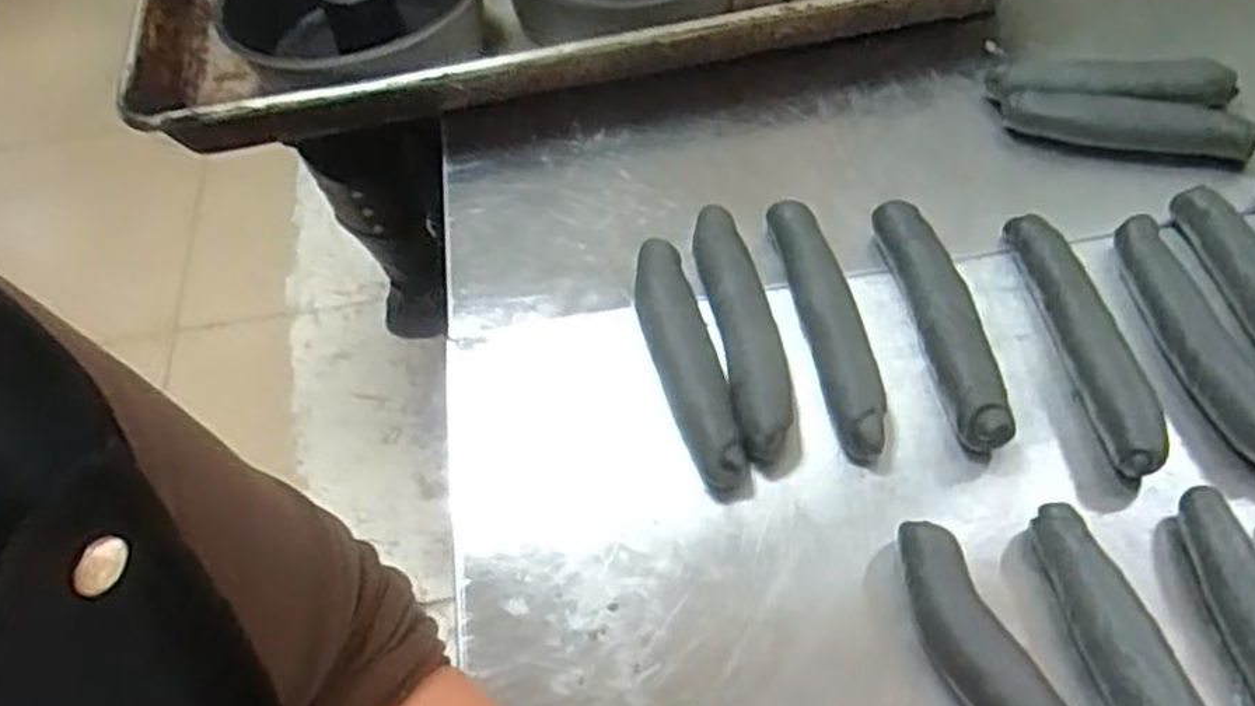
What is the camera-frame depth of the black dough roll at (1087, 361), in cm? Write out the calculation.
Edge pixels: (1023, 214), (1153, 473)
Real size across the view ~ 14.6 cm
Size in pixels = sqrt((1153 - 1023)**2 + (473 - 214)**2) = 290 px
Focal length ~ 950 px
Distance from the camera = focal length * real size / size in pixels = 950 * 14.6 / 290 = 47.8 cm
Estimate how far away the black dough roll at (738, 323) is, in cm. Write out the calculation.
Edge pixels: (712, 205), (780, 462)
Real size across the view ~ 13.9 cm
Size in pixels = sqrt((780 - 712)**2 + (462 - 205)**2) = 266 px
Distance from the camera = focal length * real size / size in pixels = 950 * 13.9 / 266 = 49.6 cm
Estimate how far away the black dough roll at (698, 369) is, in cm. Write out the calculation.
Edge pixels: (643, 243), (734, 496)
Real size across the view ~ 13.7 cm
Size in pixels = sqrt((734 - 643)**2 + (496 - 243)**2) = 269 px
Distance from the camera = focal length * real size / size in pixels = 950 * 13.7 / 269 = 48.4 cm
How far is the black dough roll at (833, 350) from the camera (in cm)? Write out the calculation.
Edge pixels: (789, 200), (875, 463)
Real size across the view ~ 14.4 cm
Size in pixels = sqrt((875 - 789)**2 + (463 - 200)**2) = 277 px
Distance from the camera = focal length * real size / size in pixels = 950 * 14.4 / 277 = 49.4 cm
